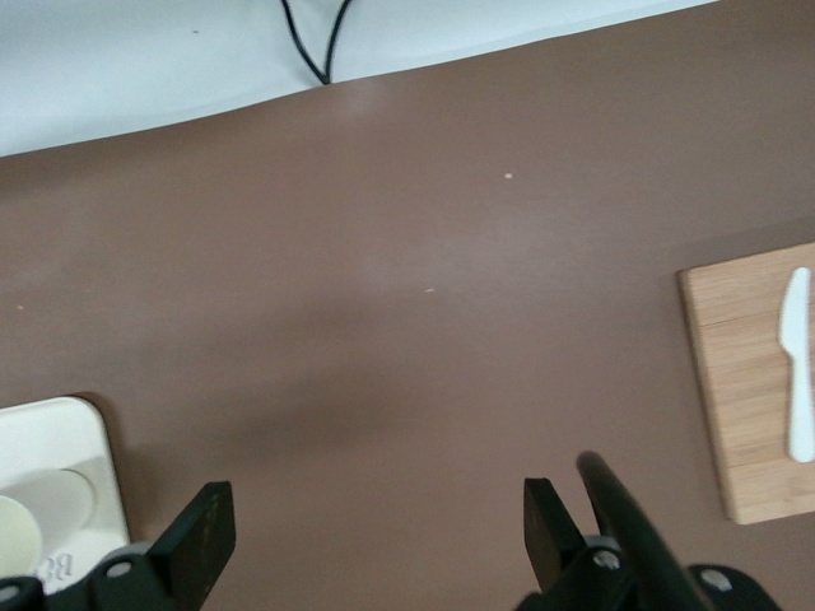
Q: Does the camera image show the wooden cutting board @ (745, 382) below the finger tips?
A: No.
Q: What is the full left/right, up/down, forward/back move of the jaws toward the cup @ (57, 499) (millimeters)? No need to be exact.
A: Move the gripper 310 mm to the left, 149 mm down and 271 mm forward.
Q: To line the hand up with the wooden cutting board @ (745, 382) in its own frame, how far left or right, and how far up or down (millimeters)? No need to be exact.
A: The sideways and vertical offset from the gripper's axis to the wooden cutting board @ (745, 382) is 317 mm to the right and 40 mm down.
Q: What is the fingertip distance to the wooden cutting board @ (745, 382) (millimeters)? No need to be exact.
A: Around 420 mm, I'd say.
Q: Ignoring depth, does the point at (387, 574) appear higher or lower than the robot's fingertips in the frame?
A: In the frame, the point at (387, 574) appears lower than the robot's fingertips.
